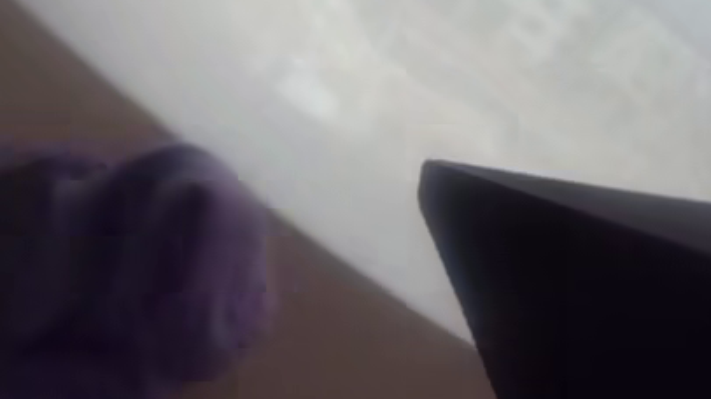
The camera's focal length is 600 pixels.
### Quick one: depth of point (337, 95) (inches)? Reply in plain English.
I'd say 23.3 inches.

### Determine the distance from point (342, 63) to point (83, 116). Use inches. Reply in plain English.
Roughly 11.4 inches.

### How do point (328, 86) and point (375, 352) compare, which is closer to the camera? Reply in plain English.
point (375, 352)

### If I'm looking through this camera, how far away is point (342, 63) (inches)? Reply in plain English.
22.3 inches, roughly.

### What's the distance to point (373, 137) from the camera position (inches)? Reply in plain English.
Depth: 23.8 inches.

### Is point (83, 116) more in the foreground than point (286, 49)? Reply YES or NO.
YES

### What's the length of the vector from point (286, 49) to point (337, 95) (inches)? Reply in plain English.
Looks like 2.7 inches.

